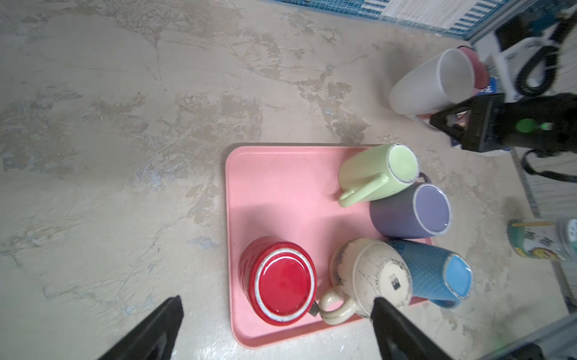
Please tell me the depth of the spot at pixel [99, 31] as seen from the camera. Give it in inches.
about 12.8 inches
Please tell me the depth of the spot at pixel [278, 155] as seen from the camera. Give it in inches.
about 13.9 inches
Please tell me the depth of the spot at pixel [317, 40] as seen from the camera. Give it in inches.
about 17.6 inches
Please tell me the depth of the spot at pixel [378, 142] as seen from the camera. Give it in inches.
about 16.7 inches
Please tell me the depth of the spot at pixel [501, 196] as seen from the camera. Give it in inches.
about 19.2 inches
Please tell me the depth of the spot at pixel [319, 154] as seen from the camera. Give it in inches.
about 14.8 inches
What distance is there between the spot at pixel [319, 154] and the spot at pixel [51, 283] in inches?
about 15.9 inches
